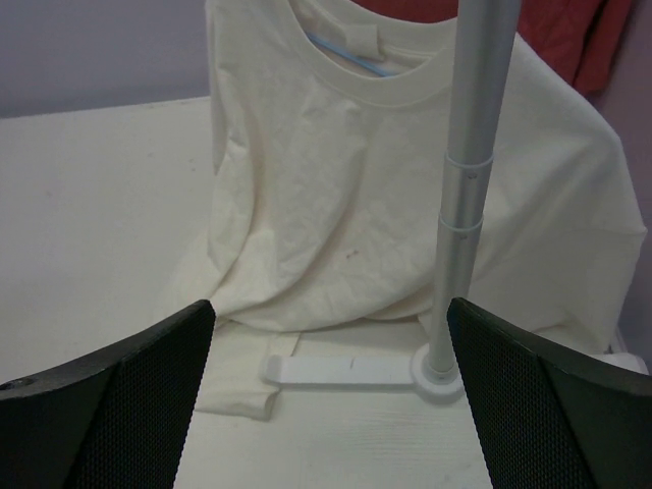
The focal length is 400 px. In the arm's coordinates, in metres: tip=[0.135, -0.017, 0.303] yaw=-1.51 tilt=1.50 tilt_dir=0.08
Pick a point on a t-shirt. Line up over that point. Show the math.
T-shirt: at (318, 238)
Spot straight below the gripper: (385, 444)
Error right in the picture ≈ -0.048 m
Error up in the picture ≈ 0.175 m
Picture right, in the arm's axes = (cos(yaw), sin(yaw)) = (cos(-1.51), sin(-1.51)) = (0.061, -0.998)
Picture up, in the arm's axes = (-sin(yaw), cos(yaw)) = (0.998, 0.061)
Move = error right × picture right + error up × picture up = -0.048 × (0.061, -0.998) + 0.175 × (0.998, 0.061) = (0.172, 0.059) m
Goal = tip + move = (0.135, -0.017) + (0.172, 0.059) = (0.307, 0.042) m
Distance to move = √(0.172² + 0.059²) = 0.182 m
Lined up to begin with (within 0.02 m)? 0.182 ≥ 0.02, so no
